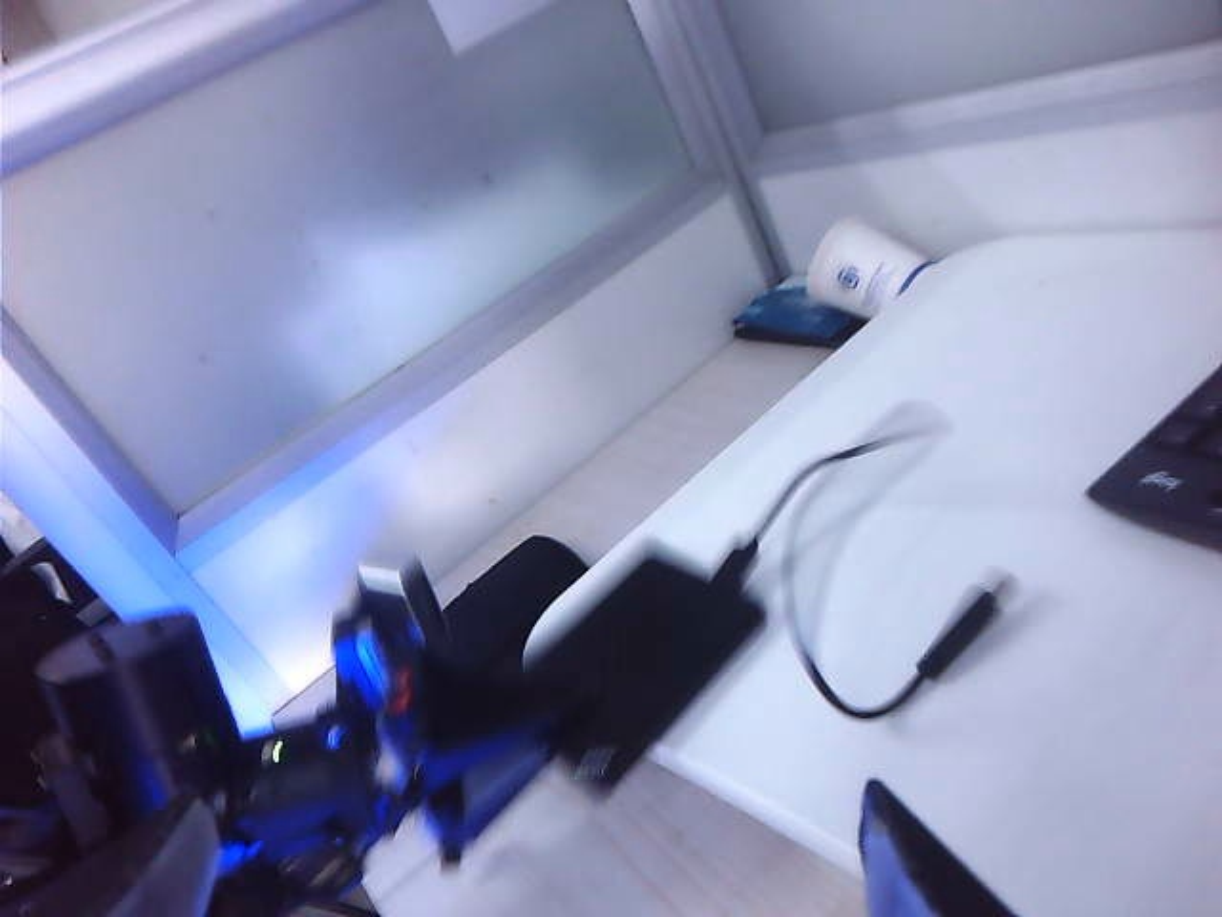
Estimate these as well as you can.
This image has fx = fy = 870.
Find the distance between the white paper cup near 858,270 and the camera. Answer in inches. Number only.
27.4
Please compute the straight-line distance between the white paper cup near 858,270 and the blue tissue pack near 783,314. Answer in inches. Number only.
4.3
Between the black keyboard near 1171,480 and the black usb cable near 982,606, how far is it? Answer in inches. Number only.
3.6
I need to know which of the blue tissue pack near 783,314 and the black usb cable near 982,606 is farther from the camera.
blue tissue pack
